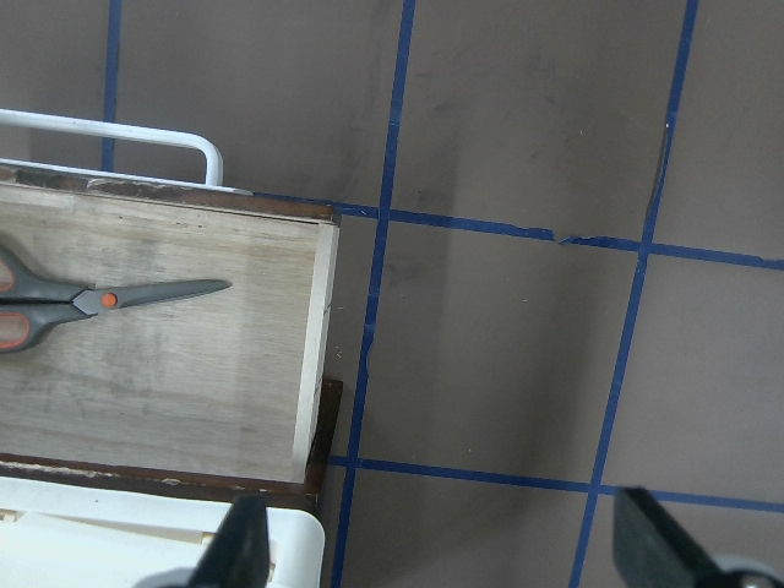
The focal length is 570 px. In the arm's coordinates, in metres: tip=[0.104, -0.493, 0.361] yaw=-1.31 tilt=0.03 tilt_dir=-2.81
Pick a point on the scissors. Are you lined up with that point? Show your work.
Scissors: at (37, 305)
Spot straight below the gripper: (408, 310)
Offset right in the image ≈ -0.249 m
Offset up in the image ≈ 0.028 m
Image right, in the arm's axes = (cos(yaw), sin(yaw)) = (cos(-1.31), sin(-1.31)) = (0.258, -0.966)
Image up, in the arm's axes = (-sin(yaw), cos(yaw)) = (0.966, 0.258)
Move = offset right × image right + offset up × image up = -0.249 × (0.258, -0.966) + 0.028 × (0.966, 0.258) = (-0.037, 0.248) m
New position = tip + move = (0.104, -0.493) + (-0.037, 0.248) = (0.067, -0.245) m
Distance to move = √((-0.037)² + 0.248²) = 0.251 m
Lined up (within 0.02 m)? 0.251 ≥ 0.02, so no
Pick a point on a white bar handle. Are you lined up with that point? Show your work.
White bar handle: at (9, 116)
Spot straight below the gripper: (408, 310)
Offset right in the image ≈ -0.249 m
Offset up in the image ≈ 0.148 m
Image right, in the arm's axes = (cos(yaw), sin(yaw)) = (cos(-1.31), sin(-1.31)) = (0.258, -0.966)
Image up, in the arm's axes = (-sin(yaw), cos(yaw)) = (0.966, 0.258)
Move = offset right × image right + offset up × image up = -0.249 × (0.258, -0.966) + 0.148 × (0.966, 0.258) = (0.079, 0.279) m
New position = tip + move = (0.104, -0.493) + (0.079, 0.279) = (0.183, -0.214) m
Distance to move = √(0.079² + 0.279²) = 0.290 m
Lined up (within 0.02 m)? 0.290 ≥ 0.02, so no
